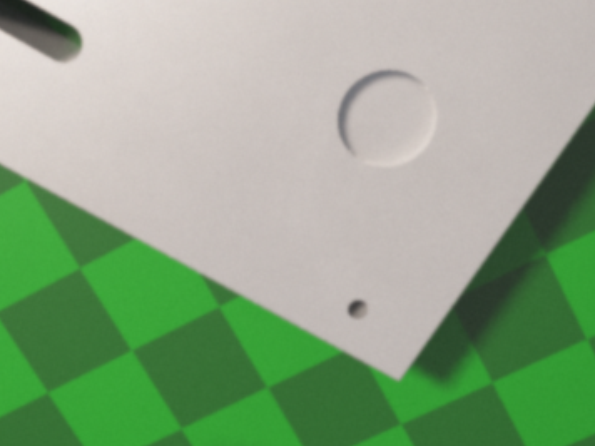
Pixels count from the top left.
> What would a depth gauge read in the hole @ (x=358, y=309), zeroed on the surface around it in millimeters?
7
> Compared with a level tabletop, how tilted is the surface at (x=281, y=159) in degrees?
0
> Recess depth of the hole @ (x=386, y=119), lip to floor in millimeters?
3
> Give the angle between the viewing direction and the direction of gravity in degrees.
18
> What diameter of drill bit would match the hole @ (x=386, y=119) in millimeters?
19
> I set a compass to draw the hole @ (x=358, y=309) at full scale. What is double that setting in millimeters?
4
